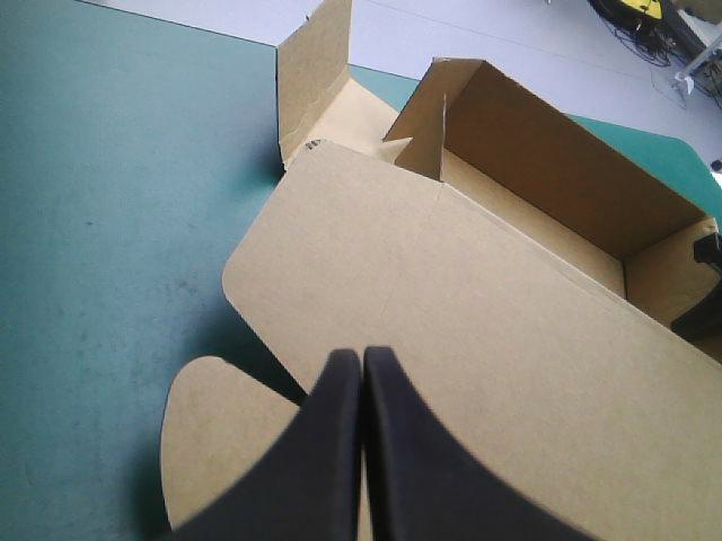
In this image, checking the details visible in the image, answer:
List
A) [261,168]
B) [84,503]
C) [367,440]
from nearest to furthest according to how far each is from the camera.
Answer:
[367,440] → [84,503] → [261,168]

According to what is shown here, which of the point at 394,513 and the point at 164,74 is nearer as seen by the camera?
the point at 394,513

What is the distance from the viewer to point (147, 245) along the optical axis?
381 millimetres

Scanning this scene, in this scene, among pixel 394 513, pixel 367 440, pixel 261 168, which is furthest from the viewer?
pixel 261 168

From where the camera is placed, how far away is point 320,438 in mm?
82

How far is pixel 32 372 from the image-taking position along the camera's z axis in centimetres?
30.7

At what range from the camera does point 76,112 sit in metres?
0.42

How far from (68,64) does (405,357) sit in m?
0.35

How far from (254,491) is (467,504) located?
25 millimetres

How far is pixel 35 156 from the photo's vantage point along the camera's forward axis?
38.0 cm

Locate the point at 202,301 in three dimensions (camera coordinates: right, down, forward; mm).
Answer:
(-104, 40, 377)

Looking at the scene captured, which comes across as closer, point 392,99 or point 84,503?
point 84,503

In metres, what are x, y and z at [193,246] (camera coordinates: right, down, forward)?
(-0.116, 0.002, 0.397)

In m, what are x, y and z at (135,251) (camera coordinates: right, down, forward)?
(-0.148, 0.006, 0.375)

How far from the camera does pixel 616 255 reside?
0.60 meters

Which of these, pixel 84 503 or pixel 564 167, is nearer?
pixel 84 503

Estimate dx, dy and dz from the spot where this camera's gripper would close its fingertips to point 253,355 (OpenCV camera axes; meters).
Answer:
(-0.071, 0.044, 0.252)

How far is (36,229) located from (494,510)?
1.191 ft

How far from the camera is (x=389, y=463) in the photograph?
7.5 cm

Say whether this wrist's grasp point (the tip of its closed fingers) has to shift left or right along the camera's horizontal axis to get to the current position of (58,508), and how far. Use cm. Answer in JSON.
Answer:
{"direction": "left", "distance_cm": 14.9}

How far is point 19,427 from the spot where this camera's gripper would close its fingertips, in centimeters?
25.2

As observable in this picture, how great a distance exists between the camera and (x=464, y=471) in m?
0.07

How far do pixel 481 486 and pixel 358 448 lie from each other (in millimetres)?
29

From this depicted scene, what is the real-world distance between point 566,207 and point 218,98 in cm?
36.2

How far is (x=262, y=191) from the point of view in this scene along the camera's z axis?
1.498ft

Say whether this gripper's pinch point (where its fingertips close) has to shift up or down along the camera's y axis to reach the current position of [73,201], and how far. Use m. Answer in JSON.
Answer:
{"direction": "up", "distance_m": 0.059}
